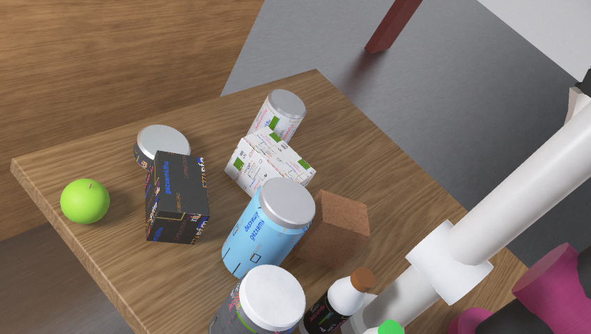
**Question:** Which is at less depth: the can at <280, 114> or the box at <175, 198>?
A) the can B) the box
**Answer:** B

**Question:** What is the depth value of the jar at <261, 304>?
A) 294 mm B) 580 mm
**Answer:** B

**Question:** Quick one: depth of the bottle at <338, 303>?
A) 655 mm B) 338 mm
**Answer:** A

**Question:** How far apart, point to point, are the bottle at <338, 303> and the jar at <261, 304>?
A) 234 mm B) 33 mm C) 122 mm D) 63 mm
**Answer:** C

**Question:** Could you tell me how far apart the point at <397, 88> and the point at <286, 181> really are?
A) 1345 mm B) 827 mm C) 3556 mm D) 2187 mm
**Answer:** D

**Question:** Depth difference? the point at <31, 321> vs. the point at <316, 181>.
A) 191 mm B) 88 mm
**Answer:** A

